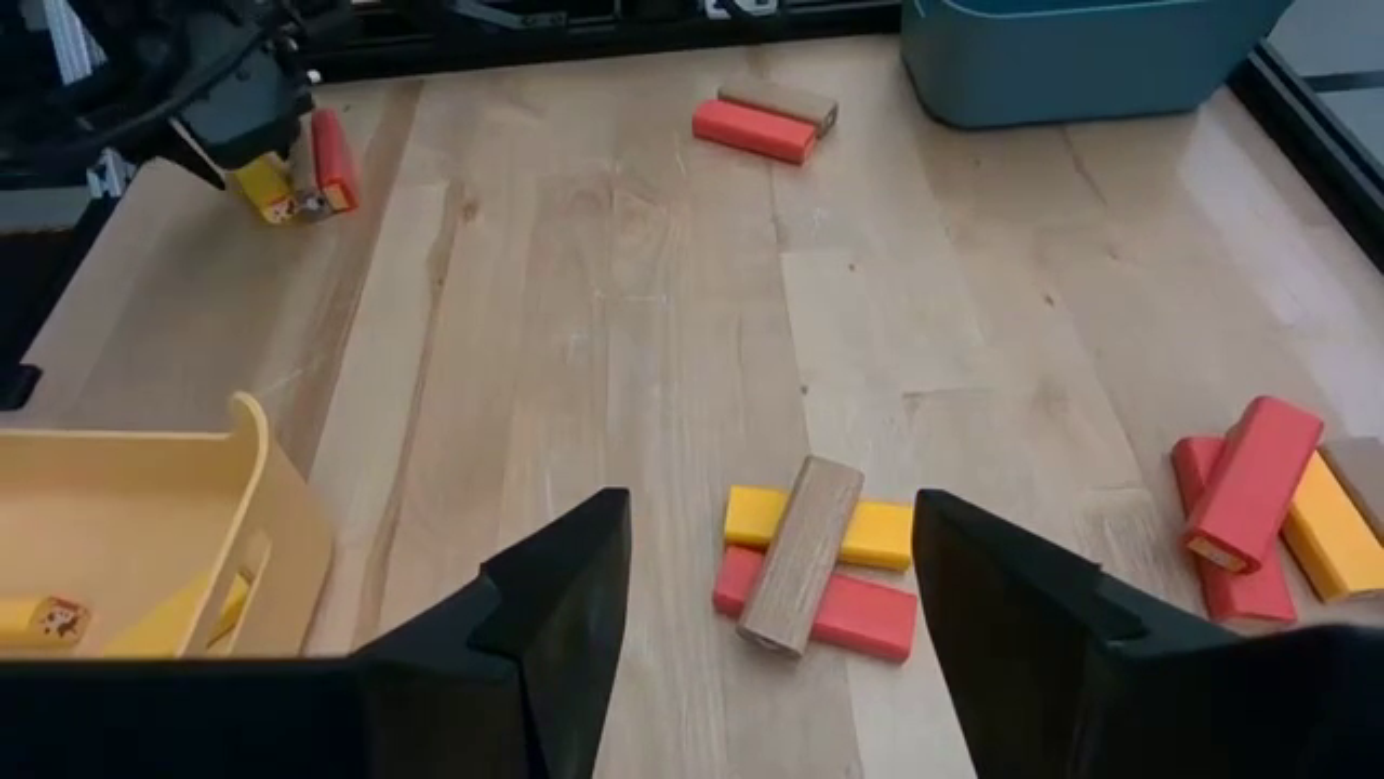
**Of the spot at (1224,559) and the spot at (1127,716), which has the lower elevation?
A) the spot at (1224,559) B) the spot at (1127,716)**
A

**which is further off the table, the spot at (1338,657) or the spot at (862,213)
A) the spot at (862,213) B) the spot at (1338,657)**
B

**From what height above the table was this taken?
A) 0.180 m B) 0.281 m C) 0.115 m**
B

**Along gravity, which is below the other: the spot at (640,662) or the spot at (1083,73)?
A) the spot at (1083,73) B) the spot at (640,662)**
B

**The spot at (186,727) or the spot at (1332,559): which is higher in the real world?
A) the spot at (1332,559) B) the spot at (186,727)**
B

